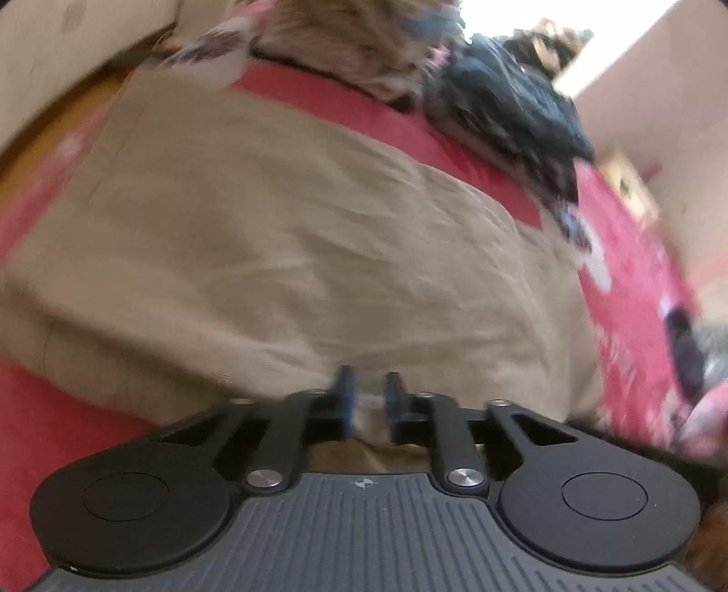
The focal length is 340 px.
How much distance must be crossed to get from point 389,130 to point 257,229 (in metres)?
0.220

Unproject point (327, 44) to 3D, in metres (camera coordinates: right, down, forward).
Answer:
(-0.038, -0.266, 0.279)

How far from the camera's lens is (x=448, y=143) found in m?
0.363

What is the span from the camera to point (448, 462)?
67 mm

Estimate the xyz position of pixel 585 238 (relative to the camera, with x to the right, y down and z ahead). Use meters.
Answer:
(0.352, -0.100, 0.457)

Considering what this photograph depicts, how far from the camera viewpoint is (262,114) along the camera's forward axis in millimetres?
180

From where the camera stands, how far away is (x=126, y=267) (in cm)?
12.0

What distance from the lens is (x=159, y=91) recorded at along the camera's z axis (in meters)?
0.146

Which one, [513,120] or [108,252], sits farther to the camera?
[513,120]

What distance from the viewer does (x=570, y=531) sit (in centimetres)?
4.3

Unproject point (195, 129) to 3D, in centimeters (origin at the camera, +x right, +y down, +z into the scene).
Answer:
(-9.4, -9.6, 15.7)

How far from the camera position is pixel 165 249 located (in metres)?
0.134

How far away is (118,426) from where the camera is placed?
0.116 metres

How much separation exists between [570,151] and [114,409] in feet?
1.781

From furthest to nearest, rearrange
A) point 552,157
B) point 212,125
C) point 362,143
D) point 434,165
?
point 552,157 > point 434,165 > point 362,143 > point 212,125

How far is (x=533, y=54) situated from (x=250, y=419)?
2.184 m

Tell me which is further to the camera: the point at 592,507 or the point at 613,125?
the point at 613,125

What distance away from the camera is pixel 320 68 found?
302 millimetres

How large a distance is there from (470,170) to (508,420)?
33.8cm

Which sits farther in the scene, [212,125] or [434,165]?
[434,165]

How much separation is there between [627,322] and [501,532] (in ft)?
1.730

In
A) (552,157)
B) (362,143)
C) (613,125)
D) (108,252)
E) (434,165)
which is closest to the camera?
(108,252)

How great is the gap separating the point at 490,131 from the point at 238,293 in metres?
0.350
